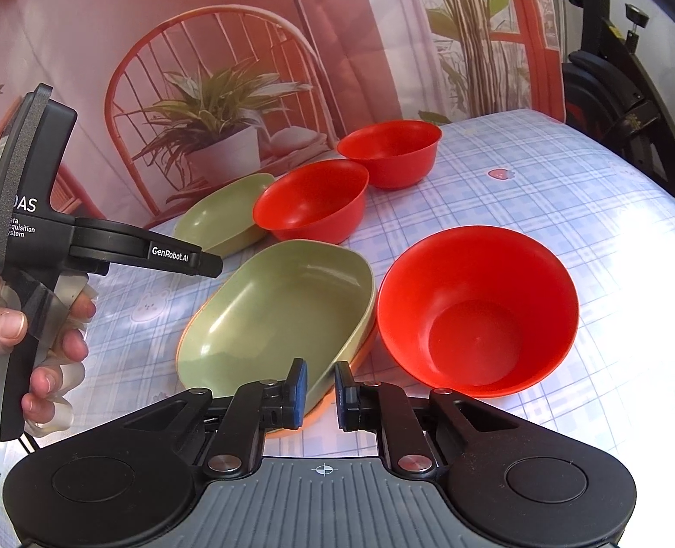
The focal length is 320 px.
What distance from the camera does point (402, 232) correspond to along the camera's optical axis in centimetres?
29.5

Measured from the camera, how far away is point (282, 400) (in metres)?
0.093

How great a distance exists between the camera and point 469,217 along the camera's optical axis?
0.281 metres

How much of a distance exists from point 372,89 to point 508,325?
47.1cm

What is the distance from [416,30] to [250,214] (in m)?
0.417

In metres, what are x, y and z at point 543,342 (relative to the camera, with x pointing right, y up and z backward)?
(0.122, -0.038, -0.162)

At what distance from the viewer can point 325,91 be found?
19.58 inches

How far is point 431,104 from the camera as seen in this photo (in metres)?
0.523

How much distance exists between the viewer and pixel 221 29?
1.248ft

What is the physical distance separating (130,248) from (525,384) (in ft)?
0.655

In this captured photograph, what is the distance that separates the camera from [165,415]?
0.237 ft

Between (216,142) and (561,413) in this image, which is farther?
(216,142)

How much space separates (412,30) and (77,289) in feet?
1.879

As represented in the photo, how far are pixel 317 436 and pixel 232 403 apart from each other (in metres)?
0.128

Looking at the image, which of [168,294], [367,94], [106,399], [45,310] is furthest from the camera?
[367,94]

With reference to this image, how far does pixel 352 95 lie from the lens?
1.669 ft

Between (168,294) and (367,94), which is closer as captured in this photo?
(168,294)

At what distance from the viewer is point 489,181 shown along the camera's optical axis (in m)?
0.310

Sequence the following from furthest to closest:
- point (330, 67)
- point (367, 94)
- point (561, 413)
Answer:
1. point (367, 94)
2. point (330, 67)
3. point (561, 413)

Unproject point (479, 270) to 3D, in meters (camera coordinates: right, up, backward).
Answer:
(0.096, 0.003, -0.208)

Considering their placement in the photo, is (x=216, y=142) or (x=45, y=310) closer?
(x=45, y=310)

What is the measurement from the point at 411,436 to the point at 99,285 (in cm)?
55.1

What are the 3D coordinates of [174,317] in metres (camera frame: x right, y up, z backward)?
(-0.171, -0.044, -0.312)
